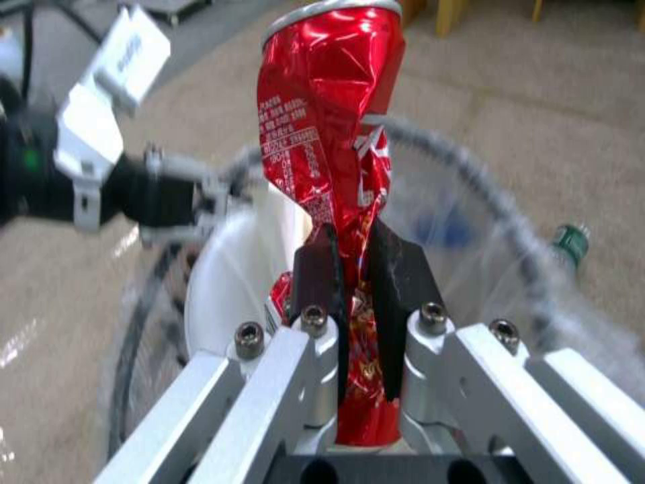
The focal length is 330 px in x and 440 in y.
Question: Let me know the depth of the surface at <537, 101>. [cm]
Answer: 97.3 cm.

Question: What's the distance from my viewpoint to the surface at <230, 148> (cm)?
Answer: 101.6 cm or so.

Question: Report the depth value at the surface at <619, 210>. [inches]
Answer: Its depth is about 28.1 in.

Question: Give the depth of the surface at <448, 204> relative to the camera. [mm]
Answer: Depth: 214 mm.

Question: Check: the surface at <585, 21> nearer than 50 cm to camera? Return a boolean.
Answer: False

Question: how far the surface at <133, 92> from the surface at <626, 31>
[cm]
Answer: 153.6 cm or so.

